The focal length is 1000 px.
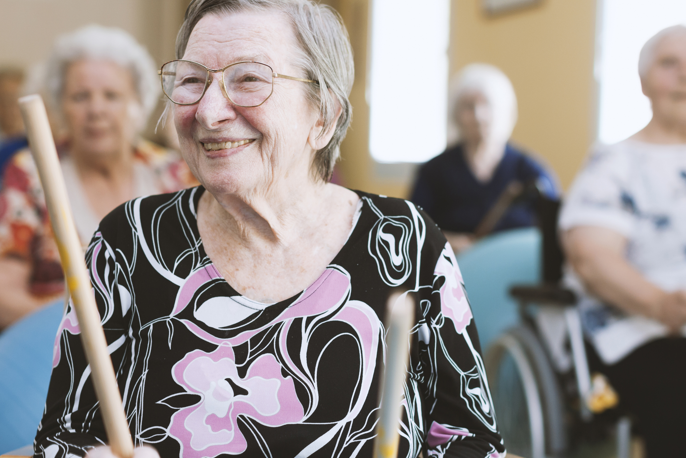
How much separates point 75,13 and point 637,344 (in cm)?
710

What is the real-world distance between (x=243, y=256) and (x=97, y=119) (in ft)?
4.10

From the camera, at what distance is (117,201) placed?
231 centimetres

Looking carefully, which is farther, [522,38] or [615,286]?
[522,38]

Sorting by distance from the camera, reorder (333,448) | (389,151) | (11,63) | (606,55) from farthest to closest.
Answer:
(11,63), (389,151), (606,55), (333,448)

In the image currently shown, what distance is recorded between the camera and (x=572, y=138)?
14.1 feet

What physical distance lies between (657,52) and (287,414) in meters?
1.23

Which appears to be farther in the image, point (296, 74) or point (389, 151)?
point (389, 151)

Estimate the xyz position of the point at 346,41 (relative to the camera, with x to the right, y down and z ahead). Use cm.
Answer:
(0, -23, 122)

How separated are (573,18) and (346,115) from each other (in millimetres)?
3293

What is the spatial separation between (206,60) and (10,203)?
1345 mm

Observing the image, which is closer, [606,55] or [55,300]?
[55,300]

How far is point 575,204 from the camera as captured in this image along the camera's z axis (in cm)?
225

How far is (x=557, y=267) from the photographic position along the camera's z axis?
2602 mm

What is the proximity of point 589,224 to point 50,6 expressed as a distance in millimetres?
6982

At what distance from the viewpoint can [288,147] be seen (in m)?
1.17

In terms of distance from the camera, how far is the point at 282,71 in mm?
1134

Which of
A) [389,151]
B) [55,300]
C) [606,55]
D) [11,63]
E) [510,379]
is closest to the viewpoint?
[55,300]

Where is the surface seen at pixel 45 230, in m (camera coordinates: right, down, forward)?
(-0.68, 0.00, 2.31)

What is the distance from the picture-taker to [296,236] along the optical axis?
1196 millimetres

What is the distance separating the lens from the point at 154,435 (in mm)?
1095

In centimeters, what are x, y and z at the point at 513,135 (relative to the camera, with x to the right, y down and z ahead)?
(84, -46, 489)

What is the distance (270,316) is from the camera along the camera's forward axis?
1118 millimetres
